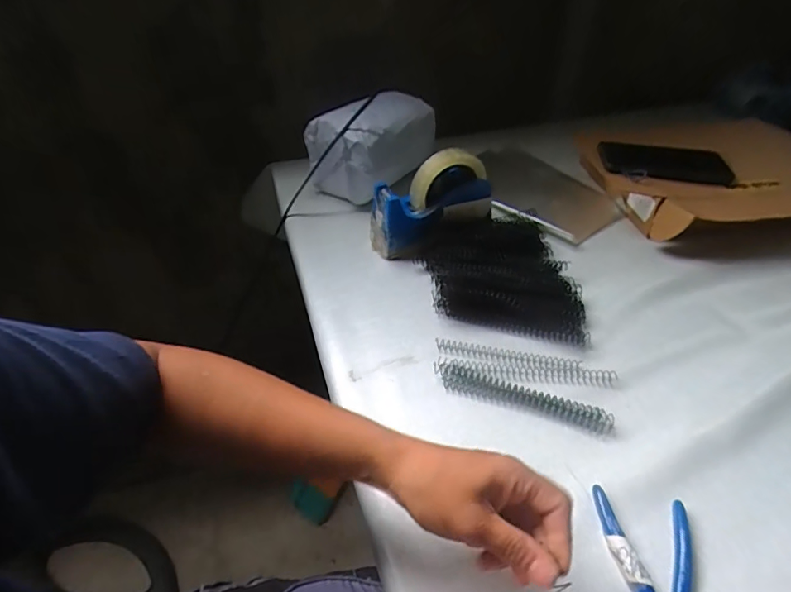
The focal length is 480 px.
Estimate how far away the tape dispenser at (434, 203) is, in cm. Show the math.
Edges: (370, 233), (486, 171)
Actual size ≈ 17.1 cm
Apparent size = √((486 − 370)² + (233 − 171)²) = 132 px
Distance = focal length × actual size ÷ apparent size = 480 × 17.1 ÷ 132 = 62.2 cm
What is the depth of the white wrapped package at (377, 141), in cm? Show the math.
Edges: (303, 137), (435, 137)
Actual size ≈ 20.3 cm
Apparent size = 435 − 303 = 132 px
Distance = focal length × actual size ÷ apparent size = 480 × 20.3 ÷ 132 = 73.8 cm
